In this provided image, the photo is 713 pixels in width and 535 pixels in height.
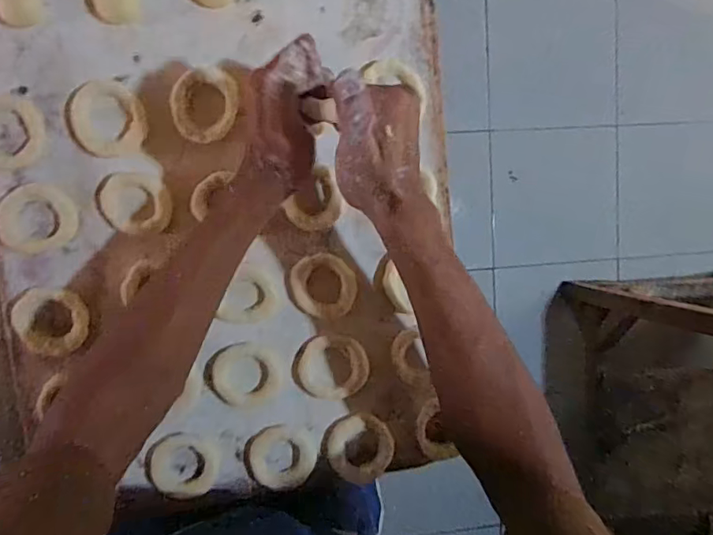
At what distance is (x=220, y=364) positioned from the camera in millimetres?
485

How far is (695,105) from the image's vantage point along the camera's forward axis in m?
1.68

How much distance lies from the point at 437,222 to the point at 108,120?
30.0cm

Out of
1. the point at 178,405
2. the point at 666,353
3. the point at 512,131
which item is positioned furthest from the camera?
the point at 512,131

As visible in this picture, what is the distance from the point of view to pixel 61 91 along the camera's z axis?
442mm

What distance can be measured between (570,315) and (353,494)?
3.818 ft

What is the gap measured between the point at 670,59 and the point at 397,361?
1.62 meters

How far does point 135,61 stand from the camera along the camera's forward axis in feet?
1.48

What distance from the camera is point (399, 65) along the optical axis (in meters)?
0.48

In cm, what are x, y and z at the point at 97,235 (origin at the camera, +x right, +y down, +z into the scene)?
(-23.3, -2.9, 45.9)

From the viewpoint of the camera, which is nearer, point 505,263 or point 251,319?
point 251,319

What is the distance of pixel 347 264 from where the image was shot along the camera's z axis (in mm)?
496

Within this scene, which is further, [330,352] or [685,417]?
[685,417]

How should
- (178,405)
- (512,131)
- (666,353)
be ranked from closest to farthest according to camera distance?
(178,405)
(666,353)
(512,131)

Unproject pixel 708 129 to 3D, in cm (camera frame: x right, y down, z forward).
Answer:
(108.6, -42.5, 168.7)

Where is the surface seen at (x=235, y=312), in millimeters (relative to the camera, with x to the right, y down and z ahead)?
(-113, 42, 483)

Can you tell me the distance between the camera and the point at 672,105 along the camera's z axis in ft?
5.57

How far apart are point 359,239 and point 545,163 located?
3.909 feet

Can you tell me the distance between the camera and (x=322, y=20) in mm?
477

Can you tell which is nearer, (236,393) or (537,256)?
(236,393)

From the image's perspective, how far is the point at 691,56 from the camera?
1613 mm

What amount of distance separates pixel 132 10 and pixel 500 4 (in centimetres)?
129.0

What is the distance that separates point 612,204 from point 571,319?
0.36 metres
